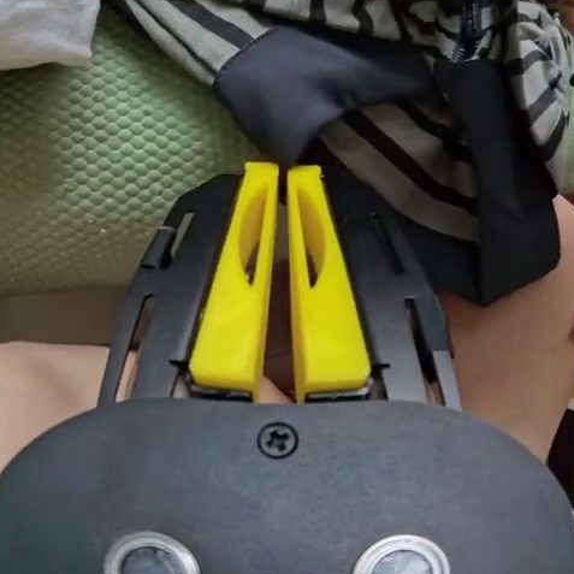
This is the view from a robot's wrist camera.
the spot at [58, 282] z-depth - 21 centimeters
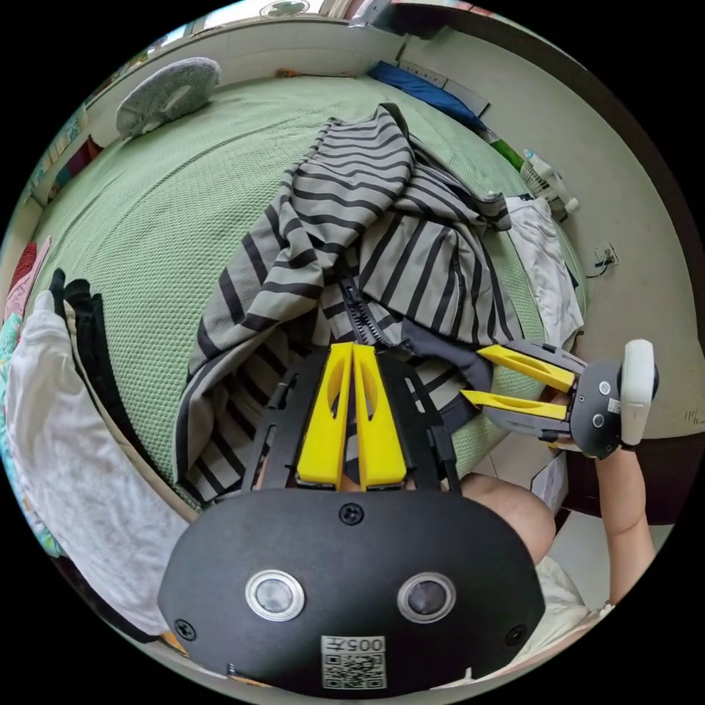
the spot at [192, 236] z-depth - 22 centimeters
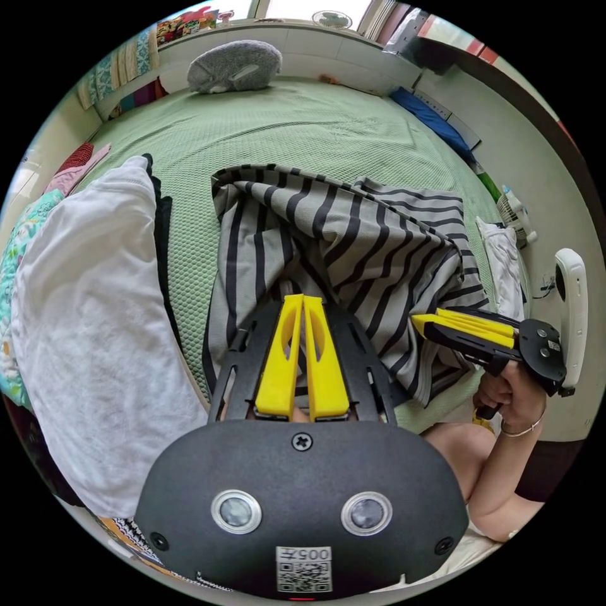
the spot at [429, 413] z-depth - 26 centimeters
